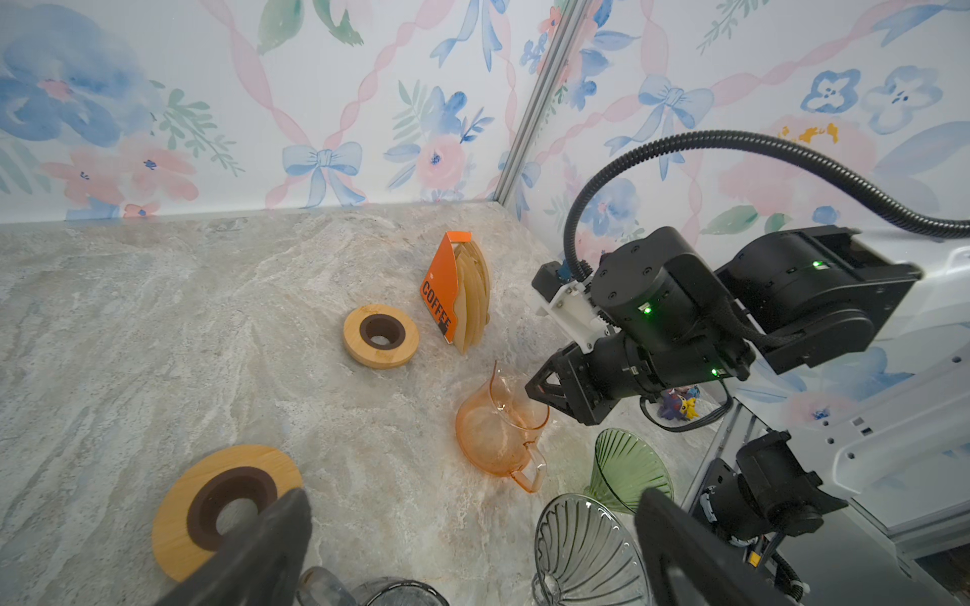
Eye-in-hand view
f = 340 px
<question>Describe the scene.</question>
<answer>A robot arm with a black gripper reaches over a marbled table that holds coffee-making items, including wooden rings, ribbed cones and a glass vessel. Behind the table are white panels with a watercolor pattern of flowers, ribbons and bows. Parts of another gripper are blurred at the bottom edge of the view.</answer>
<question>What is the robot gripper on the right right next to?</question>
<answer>A clear orange jug with a handle.</answer>
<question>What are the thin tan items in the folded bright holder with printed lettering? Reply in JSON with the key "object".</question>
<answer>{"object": "coffee filters"}</answer>
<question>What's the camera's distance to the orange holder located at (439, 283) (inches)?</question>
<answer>20.9</answer>
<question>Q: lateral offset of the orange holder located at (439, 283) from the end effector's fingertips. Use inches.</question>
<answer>left: 2.1</answer>
